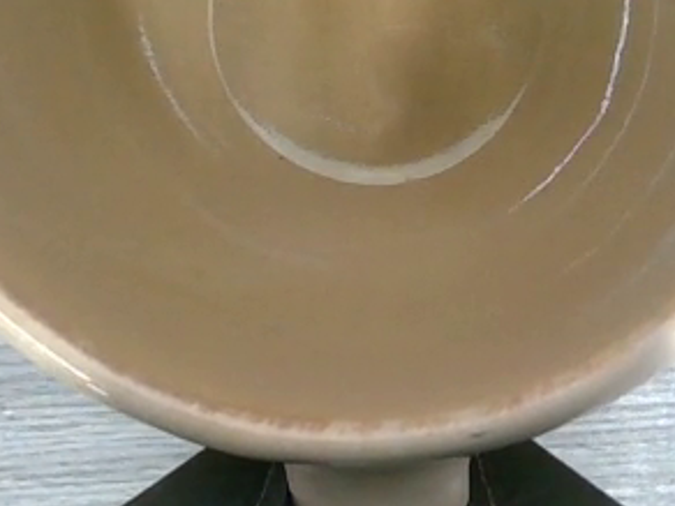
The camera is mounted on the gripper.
The tan cup at pixel <361, 58> lies at roughly 153 mm from the camera.
Of the surface at <204, 77> and the surface at <650, 287>, the camera is farther from the surface at <204, 77>.
Relative to the camera, the surface at <199, 128> sits at a depth of 136 mm.
Depth comparison of the surface at <317, 333> and the surface at <100, 84>: the farther is the surface at <100, 84>.
Of the surface at <657, 5> and the surface at <15, 253>, the shallower in depth is the surface at <15, 253>.
Between the tan cup at pixel <361, 58> and the surface at <204, 77>, the distance is 27 mm.
The segment joining the surface at <15, 253> and the surface at <199, 128> has a length of 61 mm.
Between the surface at <650, 287> and the surface at <657, 5>, the distance is 44 mm.
